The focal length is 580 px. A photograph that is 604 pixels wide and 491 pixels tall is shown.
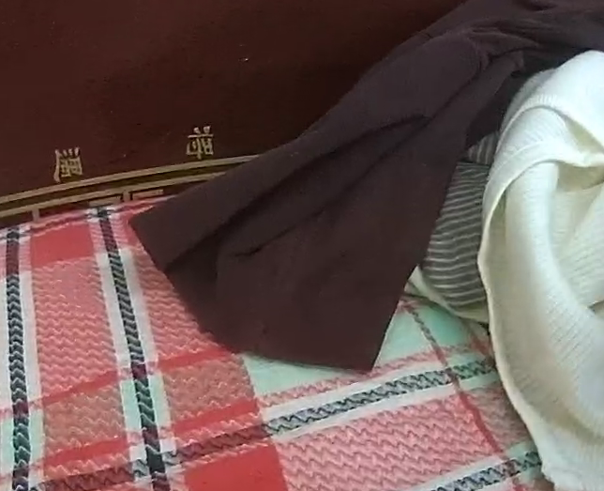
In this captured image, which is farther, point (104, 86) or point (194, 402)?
point (104, 86)

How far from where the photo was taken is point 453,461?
0.638 ft

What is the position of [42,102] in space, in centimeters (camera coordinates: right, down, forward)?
(-12.6, -7.5, 26.0)

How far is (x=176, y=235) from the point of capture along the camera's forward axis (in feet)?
0.78

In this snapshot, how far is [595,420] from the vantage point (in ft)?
0.65

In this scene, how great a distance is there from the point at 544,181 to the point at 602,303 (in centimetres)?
5.5

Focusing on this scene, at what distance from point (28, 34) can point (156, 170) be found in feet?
0.34

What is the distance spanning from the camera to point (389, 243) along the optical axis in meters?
0.24

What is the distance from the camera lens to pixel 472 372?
0.760ft

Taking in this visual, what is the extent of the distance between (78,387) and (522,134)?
0.21m

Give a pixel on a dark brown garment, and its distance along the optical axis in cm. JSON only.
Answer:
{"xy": [324, 231], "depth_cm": 24.2}

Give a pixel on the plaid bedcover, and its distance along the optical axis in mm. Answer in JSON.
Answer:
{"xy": [232, 476], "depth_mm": 184}

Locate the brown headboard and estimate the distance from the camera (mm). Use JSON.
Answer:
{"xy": [42, 6], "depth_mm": 234}

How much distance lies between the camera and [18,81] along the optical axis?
24.9cm

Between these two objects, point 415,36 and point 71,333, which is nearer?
point 71,333

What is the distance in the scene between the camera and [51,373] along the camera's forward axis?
0.21 metres

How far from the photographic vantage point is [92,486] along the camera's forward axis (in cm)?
17.5

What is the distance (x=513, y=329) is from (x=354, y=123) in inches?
4.21

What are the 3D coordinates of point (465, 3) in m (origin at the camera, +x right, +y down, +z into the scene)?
(0.089, -0.141, 0.299)
